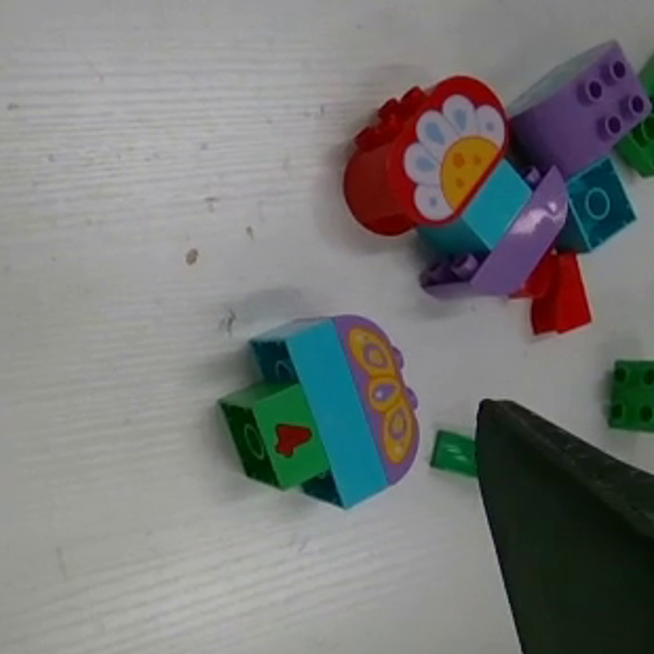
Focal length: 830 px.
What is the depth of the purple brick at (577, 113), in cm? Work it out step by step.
True span ≈ 5.6 cm
Opposite edges: (520, 149), (638, 76)
Span in pixels = √((638 - 520)² + (149 - 76)²) = 139 px
Distance from the camera = focal length · true span / span in pixels = 830 · 5.6 / 139 = 33.4 cm
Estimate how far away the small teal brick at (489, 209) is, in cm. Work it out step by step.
True span ≈ 4.2 cm
Opposite edges: (438, 251), (525, 181)
Span in pixels = √((525 - 438)² + (251 - 181)²) = 112 px
Distance from the camera = focal length · true span / span in pixels = 830 · 4.2 / 112 = 31.1 cm
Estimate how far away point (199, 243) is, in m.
0.299
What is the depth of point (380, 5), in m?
0.332
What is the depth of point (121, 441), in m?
0.286
